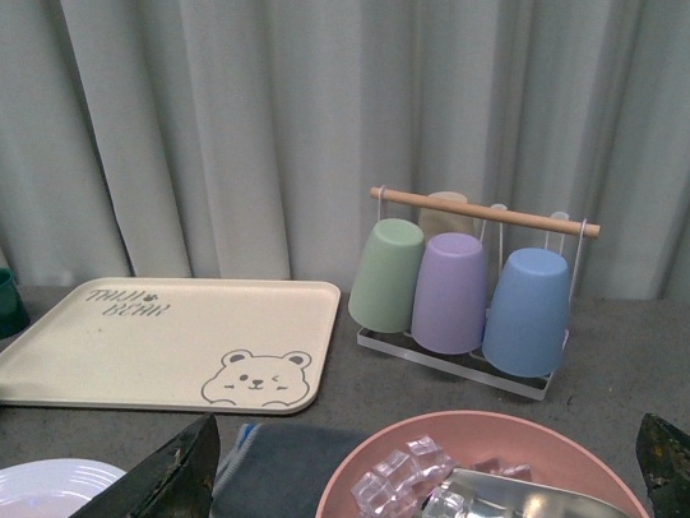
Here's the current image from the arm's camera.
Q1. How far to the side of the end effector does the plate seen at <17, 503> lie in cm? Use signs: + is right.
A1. -29.8

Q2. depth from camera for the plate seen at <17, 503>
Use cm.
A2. 40.4

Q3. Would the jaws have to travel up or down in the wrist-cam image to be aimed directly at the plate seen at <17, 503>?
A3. down

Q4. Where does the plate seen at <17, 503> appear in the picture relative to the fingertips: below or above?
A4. below

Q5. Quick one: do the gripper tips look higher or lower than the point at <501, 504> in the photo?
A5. higher

